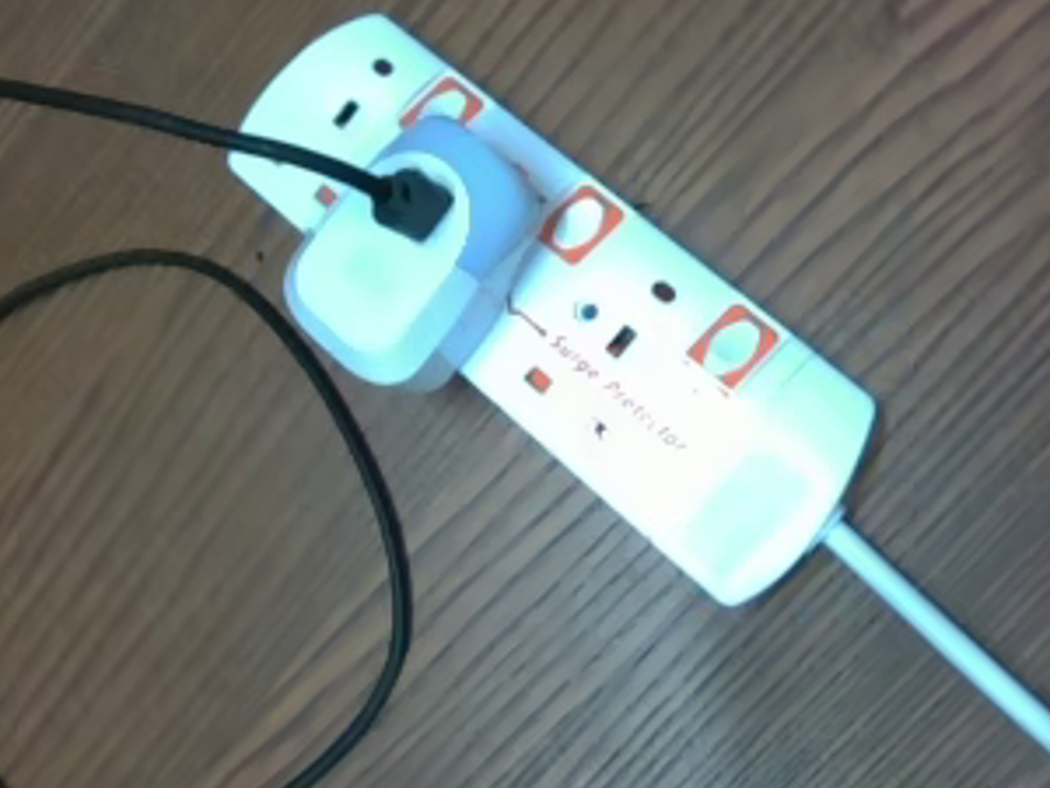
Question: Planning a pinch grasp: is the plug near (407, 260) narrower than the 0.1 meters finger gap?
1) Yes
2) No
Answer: 1

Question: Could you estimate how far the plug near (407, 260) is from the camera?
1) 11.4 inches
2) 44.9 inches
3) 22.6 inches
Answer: 1

